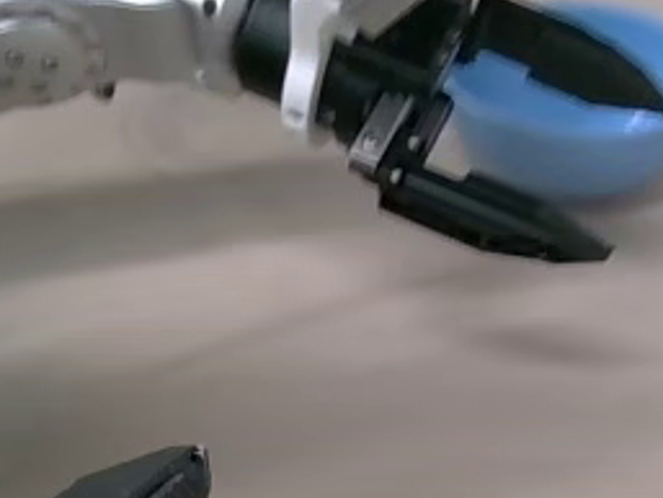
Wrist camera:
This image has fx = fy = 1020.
Question: Is the surface at 419,27 further away from the camera than the surface at 166,187?
Answer: no

Question: the depth at the surface at 419,372 (mm)? Write numbers in words.
Answer: three hundred ninety-one millimetres

Question: Is the surface at 437,378 less than 200 millimetres away from where the picture was taken?
Answer: no

